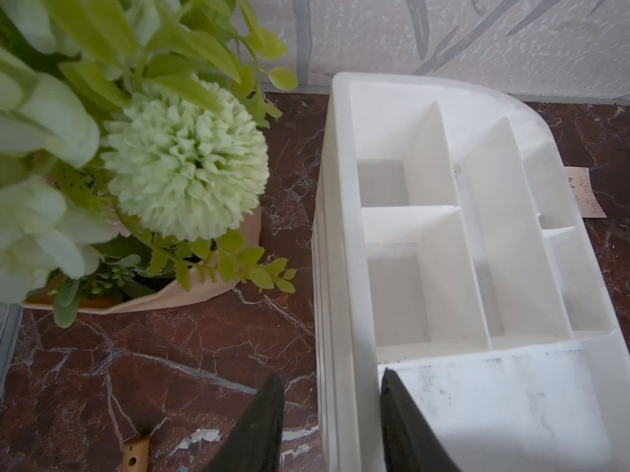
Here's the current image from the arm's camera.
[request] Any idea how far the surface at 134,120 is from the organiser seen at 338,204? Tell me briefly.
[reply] The distance is about 8.1 centimetres.
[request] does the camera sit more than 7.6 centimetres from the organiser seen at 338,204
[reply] Yes.
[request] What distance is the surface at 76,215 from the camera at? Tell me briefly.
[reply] I'd estimate 9.5 centimetres.
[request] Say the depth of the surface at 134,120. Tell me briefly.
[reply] Looks like 9.5 centimetres.
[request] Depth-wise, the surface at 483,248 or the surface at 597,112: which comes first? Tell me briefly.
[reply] The surface at 483,248.
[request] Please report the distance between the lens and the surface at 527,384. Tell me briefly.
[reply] Around 15.3 centimetres.
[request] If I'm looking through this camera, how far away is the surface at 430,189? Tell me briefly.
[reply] Depth: 16.2 centimetres.
